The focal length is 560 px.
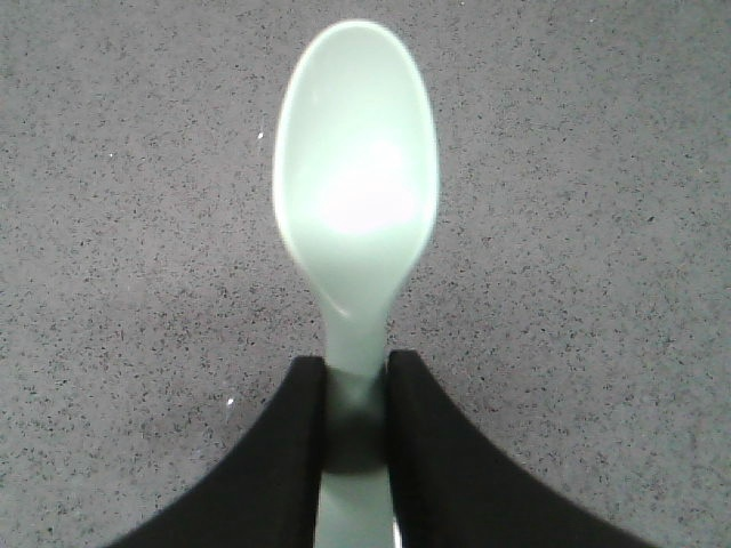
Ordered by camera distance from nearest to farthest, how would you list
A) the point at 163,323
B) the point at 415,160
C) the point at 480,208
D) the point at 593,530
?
the point at 593,530, the point at 415,160, the point at 163,323, the point at 480,208

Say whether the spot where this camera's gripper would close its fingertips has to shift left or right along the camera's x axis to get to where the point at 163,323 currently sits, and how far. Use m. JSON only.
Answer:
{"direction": "left", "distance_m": 0.130}

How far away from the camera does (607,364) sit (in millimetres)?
392

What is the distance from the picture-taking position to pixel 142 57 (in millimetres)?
467

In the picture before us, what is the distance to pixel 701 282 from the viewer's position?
417 mm

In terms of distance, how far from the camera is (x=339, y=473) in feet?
0.37

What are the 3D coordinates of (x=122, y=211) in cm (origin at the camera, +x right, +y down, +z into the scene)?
(-16.9, -2.7, 41.7)

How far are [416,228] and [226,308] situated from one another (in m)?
0.28

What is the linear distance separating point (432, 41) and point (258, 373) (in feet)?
1.02

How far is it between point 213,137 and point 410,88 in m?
0.33

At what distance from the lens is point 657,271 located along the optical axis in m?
0.42

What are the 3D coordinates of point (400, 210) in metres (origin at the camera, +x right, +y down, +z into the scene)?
(0.013, -0.010, 0.153)

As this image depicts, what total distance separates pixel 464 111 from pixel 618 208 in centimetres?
14.1

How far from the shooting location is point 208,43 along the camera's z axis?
47.5 centimetres

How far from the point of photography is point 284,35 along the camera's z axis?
1.581 ft

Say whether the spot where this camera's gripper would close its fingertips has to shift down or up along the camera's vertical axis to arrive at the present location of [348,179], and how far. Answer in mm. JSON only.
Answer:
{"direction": "up", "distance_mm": 49}

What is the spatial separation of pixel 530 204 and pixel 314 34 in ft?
0.76

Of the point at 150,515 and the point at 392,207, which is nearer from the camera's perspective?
the point at 392,207

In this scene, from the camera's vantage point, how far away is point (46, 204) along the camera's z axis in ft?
1.37

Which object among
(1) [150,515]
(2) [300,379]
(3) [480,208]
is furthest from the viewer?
(3) [480,208]

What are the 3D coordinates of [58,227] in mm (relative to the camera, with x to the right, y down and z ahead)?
(-212, -15, 411)

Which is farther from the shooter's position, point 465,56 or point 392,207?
point 465,56

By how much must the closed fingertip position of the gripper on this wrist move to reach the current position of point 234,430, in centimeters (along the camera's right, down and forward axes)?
(-7.7, 8.7, 24.6)

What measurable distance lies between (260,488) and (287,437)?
0.54 inches

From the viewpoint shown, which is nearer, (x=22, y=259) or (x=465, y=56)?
(x=22, y=259)

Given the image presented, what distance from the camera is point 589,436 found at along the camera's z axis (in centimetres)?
37.5

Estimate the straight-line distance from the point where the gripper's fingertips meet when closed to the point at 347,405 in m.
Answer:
0.01
